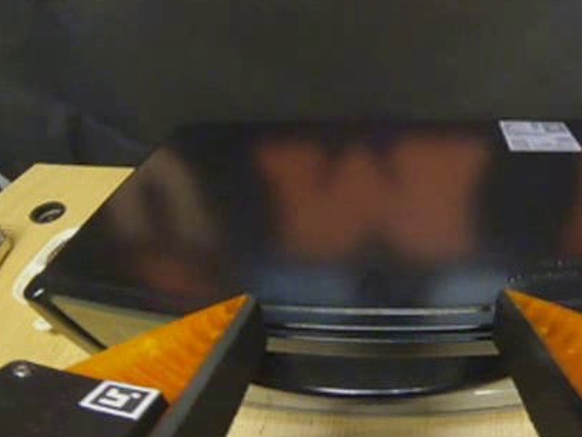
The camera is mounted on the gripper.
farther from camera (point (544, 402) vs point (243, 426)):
Point (243, 426).
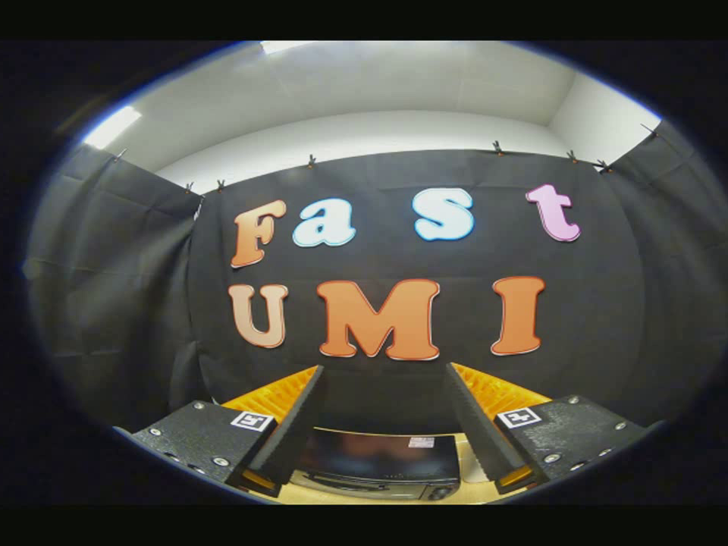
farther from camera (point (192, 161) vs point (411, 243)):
Point (192, 161).
